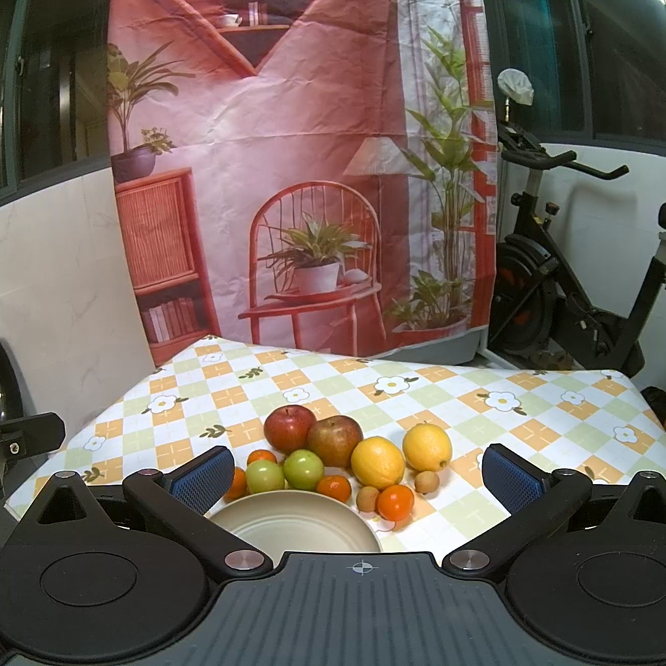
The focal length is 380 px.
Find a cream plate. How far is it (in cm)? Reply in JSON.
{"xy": [277, 521], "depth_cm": 37.8}
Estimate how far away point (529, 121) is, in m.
1.481
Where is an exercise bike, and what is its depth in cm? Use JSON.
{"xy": [542, 304], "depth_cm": 133.4}
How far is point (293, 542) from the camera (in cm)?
35.7
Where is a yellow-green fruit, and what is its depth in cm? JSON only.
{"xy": [428, 447], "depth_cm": 41.7}
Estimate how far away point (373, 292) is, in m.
1.236
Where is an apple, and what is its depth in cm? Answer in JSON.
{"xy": [288, 424], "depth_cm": 46.1}
